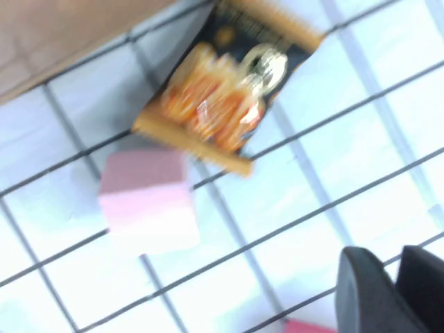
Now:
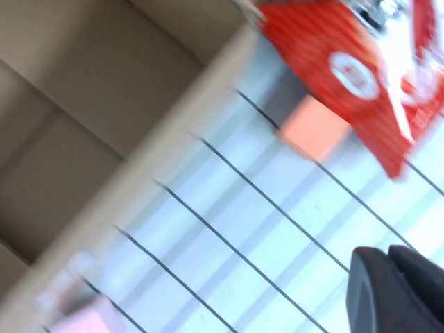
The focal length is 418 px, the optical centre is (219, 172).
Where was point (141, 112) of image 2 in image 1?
out of view
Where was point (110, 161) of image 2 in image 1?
out of view
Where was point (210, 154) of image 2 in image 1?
out of view
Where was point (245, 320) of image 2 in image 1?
[336, 194]
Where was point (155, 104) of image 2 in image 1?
out of view
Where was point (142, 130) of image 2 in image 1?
out of view
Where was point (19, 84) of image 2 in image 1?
out of view
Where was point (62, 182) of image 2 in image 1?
out of view
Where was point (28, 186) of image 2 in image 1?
out of view
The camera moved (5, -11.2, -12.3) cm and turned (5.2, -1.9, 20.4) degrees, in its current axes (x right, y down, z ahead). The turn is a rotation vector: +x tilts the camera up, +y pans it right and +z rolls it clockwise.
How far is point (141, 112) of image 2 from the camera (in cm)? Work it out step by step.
In image 1: out of view, so can't triangulate
Depth ≈ 33.7 cm
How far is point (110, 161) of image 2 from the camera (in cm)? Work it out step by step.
In image 1: out of view, so can't triangulate
Depth ≈ 33.8 cm
